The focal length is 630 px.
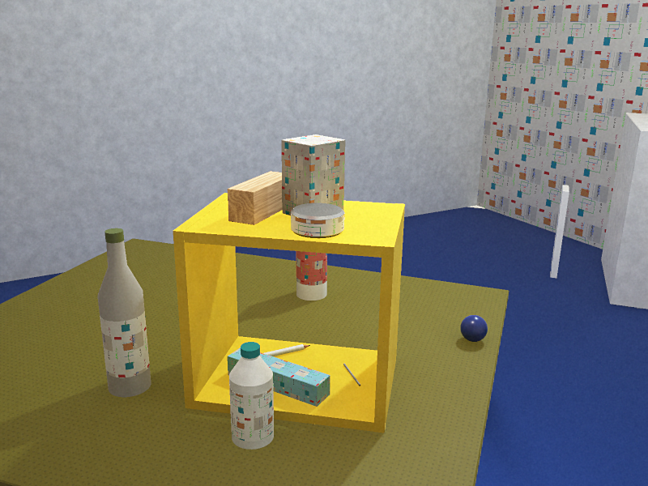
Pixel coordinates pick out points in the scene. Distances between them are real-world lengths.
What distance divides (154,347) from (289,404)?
0.372 m

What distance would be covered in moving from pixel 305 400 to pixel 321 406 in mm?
30

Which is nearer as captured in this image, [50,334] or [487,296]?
[50,334]

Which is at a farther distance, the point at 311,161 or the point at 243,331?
the point at 243,331

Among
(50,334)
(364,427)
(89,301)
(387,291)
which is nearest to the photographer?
(387,291)

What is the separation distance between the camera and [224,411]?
1.077 metres

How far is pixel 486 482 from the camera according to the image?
221.2 cm

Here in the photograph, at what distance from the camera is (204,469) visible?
0.941 meters

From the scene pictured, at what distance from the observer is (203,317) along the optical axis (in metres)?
1.098

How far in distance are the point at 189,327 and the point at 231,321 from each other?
22.0 centimetres

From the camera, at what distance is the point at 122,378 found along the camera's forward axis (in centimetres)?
110.8

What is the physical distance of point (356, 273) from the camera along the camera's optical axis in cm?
169.7

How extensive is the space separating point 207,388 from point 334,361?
24.8 cm

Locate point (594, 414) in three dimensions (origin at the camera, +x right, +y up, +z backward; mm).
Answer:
(1132, -716, -2612)

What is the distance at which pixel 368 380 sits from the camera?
115.1 cm

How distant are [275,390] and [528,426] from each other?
175.3 cm

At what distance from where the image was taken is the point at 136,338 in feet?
3.597

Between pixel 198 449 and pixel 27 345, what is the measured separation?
531 millimetres

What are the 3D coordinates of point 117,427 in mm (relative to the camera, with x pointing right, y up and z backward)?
(-342, -306, -1037)

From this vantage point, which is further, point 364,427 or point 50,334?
point 50,334

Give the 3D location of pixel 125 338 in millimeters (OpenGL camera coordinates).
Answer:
(-344, -167, -1085)

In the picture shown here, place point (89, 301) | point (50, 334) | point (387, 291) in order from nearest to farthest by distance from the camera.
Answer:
point (387, 291)
point (50, 334)
point (89, 301)

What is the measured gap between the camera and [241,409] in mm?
965
